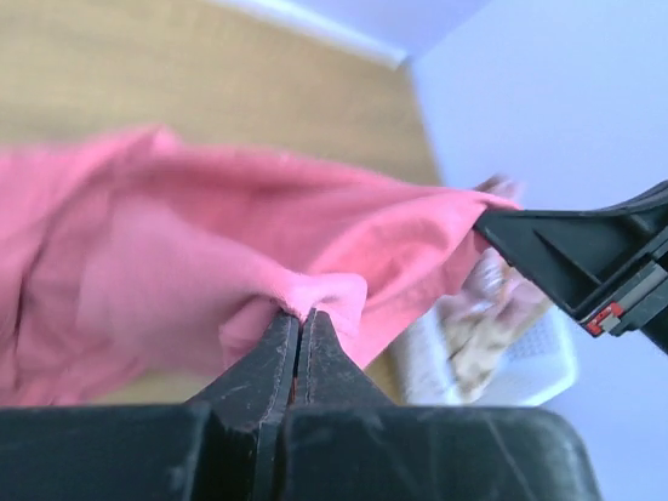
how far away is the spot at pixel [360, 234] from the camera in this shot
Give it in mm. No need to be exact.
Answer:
247
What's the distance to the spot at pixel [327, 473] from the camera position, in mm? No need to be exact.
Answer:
31
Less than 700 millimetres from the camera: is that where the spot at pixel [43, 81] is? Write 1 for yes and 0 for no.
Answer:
1
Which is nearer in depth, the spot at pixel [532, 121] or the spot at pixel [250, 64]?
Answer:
spot at pixel [250, 64]
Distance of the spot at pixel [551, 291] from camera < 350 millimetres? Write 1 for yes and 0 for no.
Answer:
1
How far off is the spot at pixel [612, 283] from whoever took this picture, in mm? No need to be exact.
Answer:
267
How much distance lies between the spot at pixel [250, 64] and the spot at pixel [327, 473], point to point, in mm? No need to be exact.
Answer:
694
